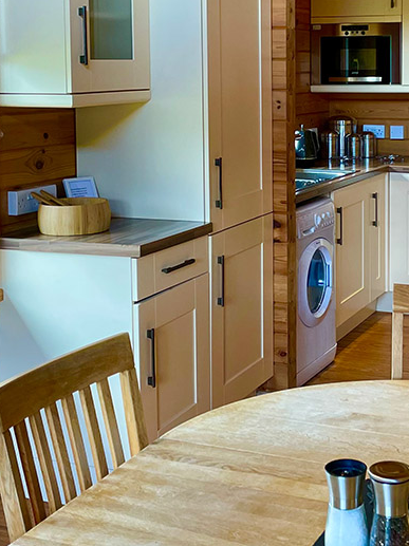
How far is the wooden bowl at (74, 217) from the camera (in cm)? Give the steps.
Edge pixels: (37, 219), (111, 215)
Physical size ≈ 26.1 cm
Size in the image = √((111 - 37)² + (219 - 215)²) = 74 px
Focal length ≈ 910 px
Distance from the camera = focal length × physical size / size in the image = 910 × 26.1 / 74 = 321.0 cm
